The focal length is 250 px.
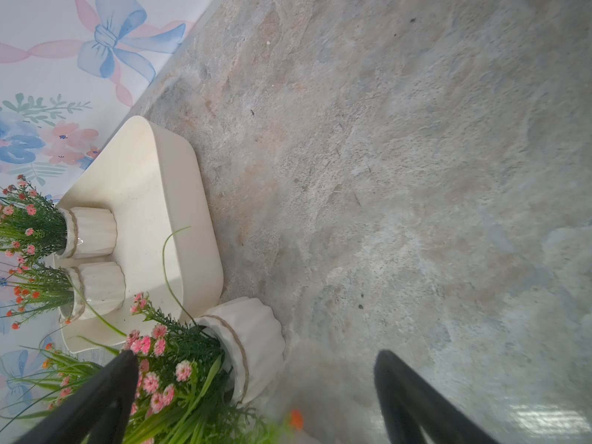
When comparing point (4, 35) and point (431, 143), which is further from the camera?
point (4, 35)

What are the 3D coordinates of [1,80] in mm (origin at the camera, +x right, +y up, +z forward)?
(-422, 190, 297)

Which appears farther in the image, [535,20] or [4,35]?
[4,35]

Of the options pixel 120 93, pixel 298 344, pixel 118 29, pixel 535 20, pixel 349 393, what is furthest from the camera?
pixel 120 93

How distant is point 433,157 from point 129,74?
0.474 meters

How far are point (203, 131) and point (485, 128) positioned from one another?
1.050 ft

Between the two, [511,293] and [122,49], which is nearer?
[511,293]

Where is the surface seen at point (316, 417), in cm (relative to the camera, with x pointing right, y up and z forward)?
(1.9, -19.5, 27.2)

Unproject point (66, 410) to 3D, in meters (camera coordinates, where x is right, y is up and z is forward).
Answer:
(-0.059, -0.045, 0.056)

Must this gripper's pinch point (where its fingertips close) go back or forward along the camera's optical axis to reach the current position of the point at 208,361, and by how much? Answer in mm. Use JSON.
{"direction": "forward", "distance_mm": 102}

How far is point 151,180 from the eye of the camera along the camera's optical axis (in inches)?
15.71

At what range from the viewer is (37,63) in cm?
31.0

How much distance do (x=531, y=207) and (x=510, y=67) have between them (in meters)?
0.099

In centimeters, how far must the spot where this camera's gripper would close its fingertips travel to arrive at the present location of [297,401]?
23.2

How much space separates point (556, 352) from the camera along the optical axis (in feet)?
0.658

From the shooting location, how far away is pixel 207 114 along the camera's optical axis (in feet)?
1.152

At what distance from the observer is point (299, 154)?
0.286 meters

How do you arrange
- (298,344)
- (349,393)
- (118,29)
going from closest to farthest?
(349,393), (298,344), (118,29)

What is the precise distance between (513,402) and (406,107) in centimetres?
23.1

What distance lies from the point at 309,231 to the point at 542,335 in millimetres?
188

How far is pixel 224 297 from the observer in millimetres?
330

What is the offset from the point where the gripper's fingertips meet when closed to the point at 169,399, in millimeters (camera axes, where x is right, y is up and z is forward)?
(-69, -57, 58)

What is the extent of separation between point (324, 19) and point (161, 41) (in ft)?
0.914

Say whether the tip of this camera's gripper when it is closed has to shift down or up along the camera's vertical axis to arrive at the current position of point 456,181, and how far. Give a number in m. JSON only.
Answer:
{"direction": "up", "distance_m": 0.082}

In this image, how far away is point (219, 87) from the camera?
341mm

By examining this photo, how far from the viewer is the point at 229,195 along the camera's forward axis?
0.329 meters

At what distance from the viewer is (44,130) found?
1.264 feet
